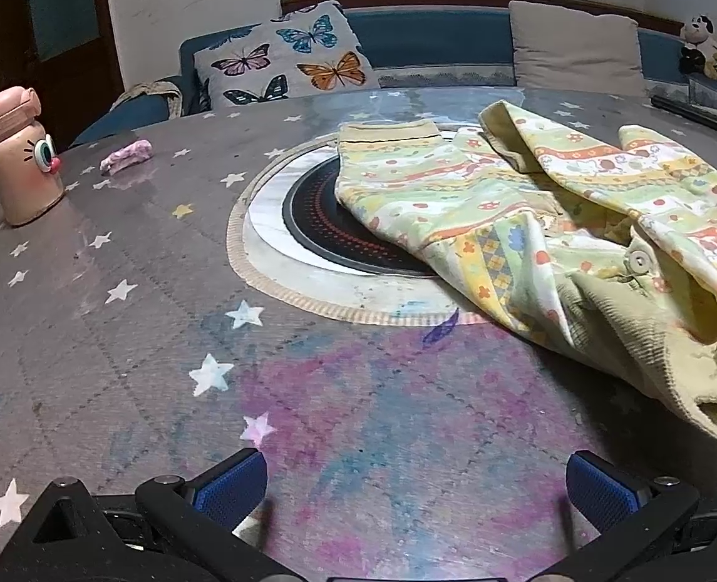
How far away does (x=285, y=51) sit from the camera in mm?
1549

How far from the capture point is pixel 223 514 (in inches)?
4.27

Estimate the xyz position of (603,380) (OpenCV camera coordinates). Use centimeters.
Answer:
(11.3, 4.0, 19.1)

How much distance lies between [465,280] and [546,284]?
0.047 metres

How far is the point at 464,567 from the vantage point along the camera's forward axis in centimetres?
13.5

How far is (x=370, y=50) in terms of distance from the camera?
1.731 metres

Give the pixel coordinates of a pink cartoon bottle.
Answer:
[19,158]

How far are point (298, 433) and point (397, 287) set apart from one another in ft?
0.350

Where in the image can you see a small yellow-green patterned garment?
(546, 213)

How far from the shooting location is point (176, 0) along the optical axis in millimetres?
1680

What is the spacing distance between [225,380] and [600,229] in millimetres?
247

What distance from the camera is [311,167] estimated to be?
0.414 metres

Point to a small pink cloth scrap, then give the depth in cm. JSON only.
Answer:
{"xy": [127, 154], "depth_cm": 48.4}

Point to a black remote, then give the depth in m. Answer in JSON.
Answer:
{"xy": [698, 117], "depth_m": 0.525}

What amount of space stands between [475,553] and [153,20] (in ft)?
7.558

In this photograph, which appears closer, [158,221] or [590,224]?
[590,224]

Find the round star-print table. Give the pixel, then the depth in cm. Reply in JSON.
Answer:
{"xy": [132, 339], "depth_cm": 24.7}

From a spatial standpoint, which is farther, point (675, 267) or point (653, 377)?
point (675, 267)

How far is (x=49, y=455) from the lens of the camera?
185mm

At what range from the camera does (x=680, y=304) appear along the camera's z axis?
7.94 inches

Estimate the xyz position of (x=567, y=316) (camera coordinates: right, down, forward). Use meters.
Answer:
(0.092, 0.010, 0.191)

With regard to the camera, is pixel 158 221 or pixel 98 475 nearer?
pixel 98 475
